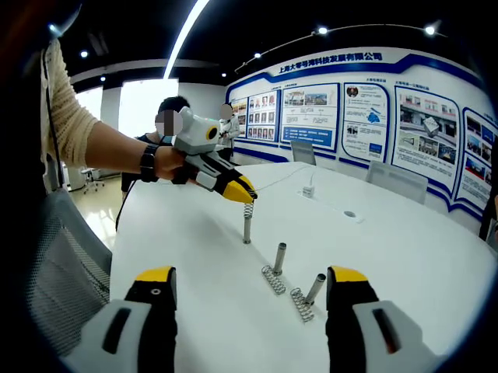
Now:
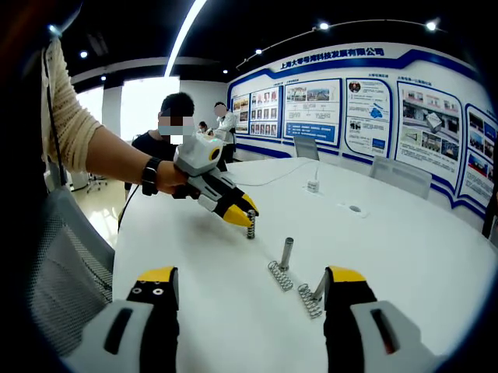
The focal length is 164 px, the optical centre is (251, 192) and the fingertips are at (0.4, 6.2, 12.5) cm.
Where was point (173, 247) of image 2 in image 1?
[171, 249]
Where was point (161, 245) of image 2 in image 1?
[159, 246]
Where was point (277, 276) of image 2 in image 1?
[270, 280]
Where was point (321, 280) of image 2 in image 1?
[313, 285]
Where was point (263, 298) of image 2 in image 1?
[256, 301]
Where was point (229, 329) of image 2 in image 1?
[224, 330]
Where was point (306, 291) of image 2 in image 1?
[298, 295]
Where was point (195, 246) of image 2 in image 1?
[192, 248]
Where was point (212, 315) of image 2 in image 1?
[208, 317]
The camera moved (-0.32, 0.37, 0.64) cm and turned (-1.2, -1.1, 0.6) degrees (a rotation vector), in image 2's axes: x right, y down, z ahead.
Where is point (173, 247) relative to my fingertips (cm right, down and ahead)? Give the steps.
In image 1: (171, 249)
Lens distortion: too large to triangulate
Depth ~ 26.2 cm
Right of the camera ~ -14.1 cm
Down from the camera ~ 10.0 cm
From the fingertips = (right, down, depth) - fingertips = (-14.1, 10.0, 26.2) - (0.4, 6.2, 12.5) = (-14.5, 3.8, 13.7) cm
Is that point where the fingertips would close? no
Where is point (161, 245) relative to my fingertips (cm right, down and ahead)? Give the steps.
In image 1: (159, 246)
Lens distortion: too large to triangulate
Depth ~ 26.2 cm
Right of the camera ~ -16.9 cm
Down from the camera ~ 9.9 cm
From the fingertips = (right, down, depth) - fingertips = (-16.9, 9.9, 26.2) - (0.4, 6.2, 12.5) = (-17.3, 3.7, 13.7) cm
Is that point where the fingertips would close? no
